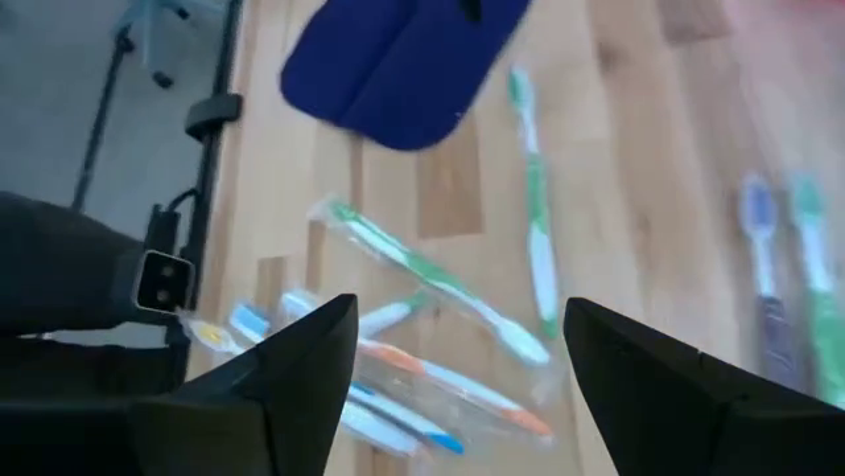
1. Robot, is the whitish toothbrush at [518, 339] under 6 centimetres from your finger tips? Answer yes or no.
No
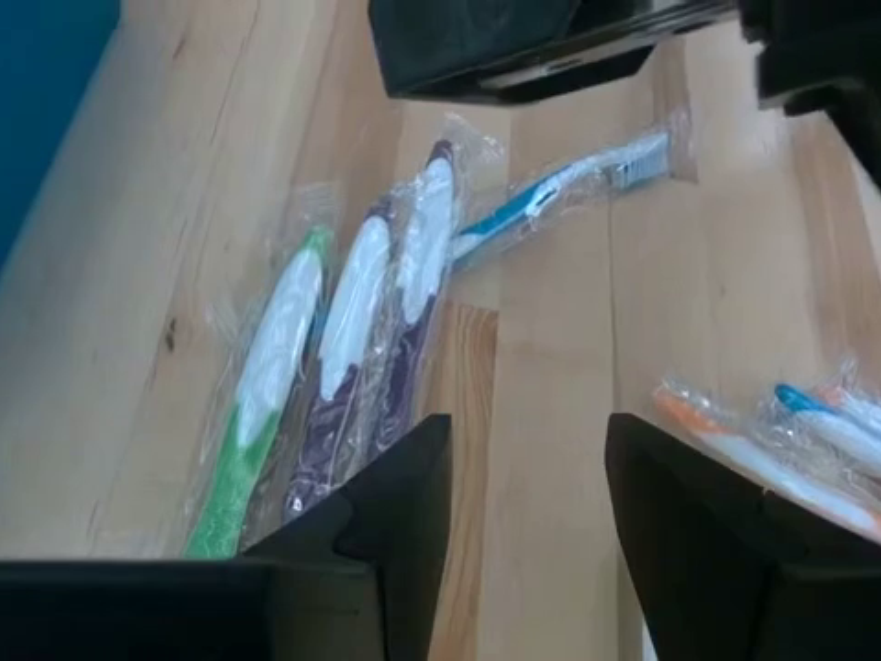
2. Robot, is the whitish toothbrush at [634, 164] under 30 centimetres from your finger tips? Answer yes or no.
Yes
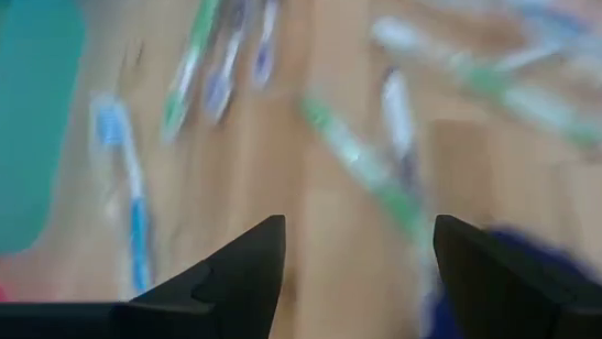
3. Robot, is the blue-and-white toothbrush at [112, 122] under 38 centimetres from your finger tips? Answer yes or no.
Yes
